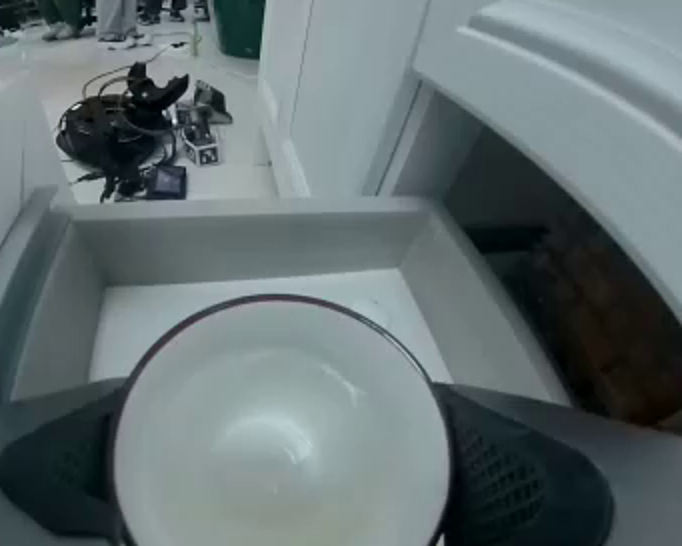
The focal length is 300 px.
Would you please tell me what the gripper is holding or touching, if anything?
It is holding a round cup or bowl with a white inside and a dark rim.
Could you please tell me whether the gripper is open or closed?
Partly open, around an object
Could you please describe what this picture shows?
A gripper with two dark fingers holds a round, white-interior cup or bowl above an open, pale drawer, with black equipment and cables on the floor in the background.
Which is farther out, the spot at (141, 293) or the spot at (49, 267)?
Between the spot at (49, 267) and the spot at (141, 293), the one that lies farther from the camera is the spot at (141, 293).
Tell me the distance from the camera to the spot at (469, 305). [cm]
From where the picture was taken, the spot at (469, 305) is about 15.0 centimetres away.
